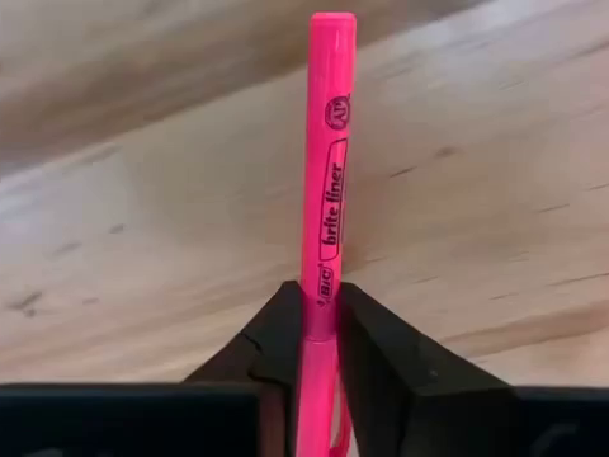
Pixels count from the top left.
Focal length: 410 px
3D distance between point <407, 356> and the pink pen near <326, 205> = 36 millimetres
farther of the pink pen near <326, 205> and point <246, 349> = The pink pen near <326, 205>
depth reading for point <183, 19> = 96 millimetres
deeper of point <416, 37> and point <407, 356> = Point <416, 37>
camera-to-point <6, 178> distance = 110 millimetres
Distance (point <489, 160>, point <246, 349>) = 79 millimetres
